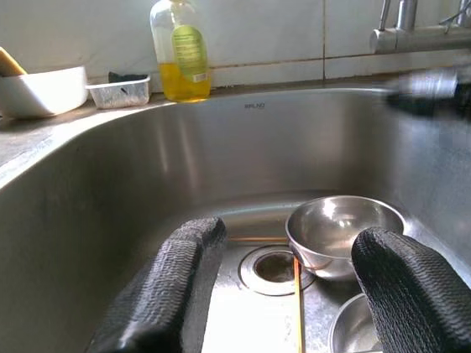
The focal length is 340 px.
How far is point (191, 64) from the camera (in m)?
0.454
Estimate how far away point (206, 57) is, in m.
0.466
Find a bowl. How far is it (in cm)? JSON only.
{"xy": [323, 228], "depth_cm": 46.2}
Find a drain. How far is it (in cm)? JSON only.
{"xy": [267, 272], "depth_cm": 45.3}
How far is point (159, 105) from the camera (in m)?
0.466
